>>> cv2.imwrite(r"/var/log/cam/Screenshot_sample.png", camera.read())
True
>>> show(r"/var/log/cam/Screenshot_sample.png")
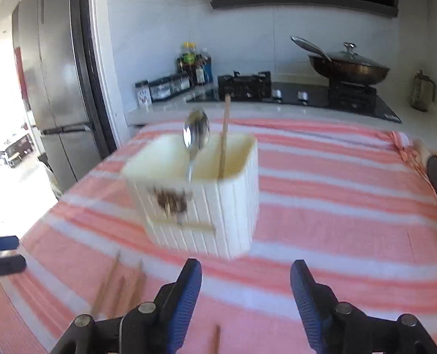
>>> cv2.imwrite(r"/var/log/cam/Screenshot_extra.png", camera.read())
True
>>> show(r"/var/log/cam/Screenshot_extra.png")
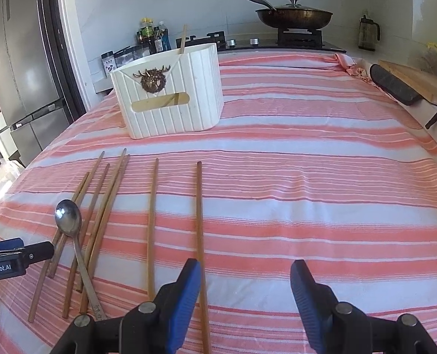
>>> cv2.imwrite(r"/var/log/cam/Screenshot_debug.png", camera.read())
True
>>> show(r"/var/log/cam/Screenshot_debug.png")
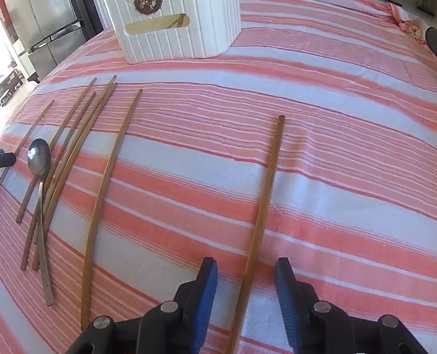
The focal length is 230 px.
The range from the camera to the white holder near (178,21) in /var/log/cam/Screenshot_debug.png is 22.2 centimeters.
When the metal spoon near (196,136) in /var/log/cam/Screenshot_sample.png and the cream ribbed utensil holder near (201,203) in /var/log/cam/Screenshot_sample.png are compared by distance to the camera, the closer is the cream ribbed utensil holder.
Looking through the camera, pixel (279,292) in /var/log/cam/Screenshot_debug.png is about 9.2 centimeters away.
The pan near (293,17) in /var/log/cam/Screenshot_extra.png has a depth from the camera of 67.1 centimeters.
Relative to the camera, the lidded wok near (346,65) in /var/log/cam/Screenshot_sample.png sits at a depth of 59.0 centimeters.
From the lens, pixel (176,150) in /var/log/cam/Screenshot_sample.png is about 35.3 centimeters away.
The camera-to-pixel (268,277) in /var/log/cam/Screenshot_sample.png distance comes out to 25.4 centimeters.
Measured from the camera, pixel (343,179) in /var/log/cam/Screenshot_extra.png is 21.5 centimeters away.
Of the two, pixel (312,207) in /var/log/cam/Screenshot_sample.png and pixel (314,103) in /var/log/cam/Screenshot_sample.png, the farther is pixel (314,103) in /var/log/cam/Screenshot_sample.png.
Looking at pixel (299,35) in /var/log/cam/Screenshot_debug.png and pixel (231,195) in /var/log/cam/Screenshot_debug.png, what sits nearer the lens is pixel (231,195) in /var/log/cam/Screenshot_debug.png.
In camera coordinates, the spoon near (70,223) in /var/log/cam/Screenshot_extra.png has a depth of 21.3 centimeters.
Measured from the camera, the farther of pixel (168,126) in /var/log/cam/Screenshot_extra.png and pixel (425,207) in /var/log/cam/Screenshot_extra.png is pixel (168,126) in /var/log/cam/Screenshot_extra.png.
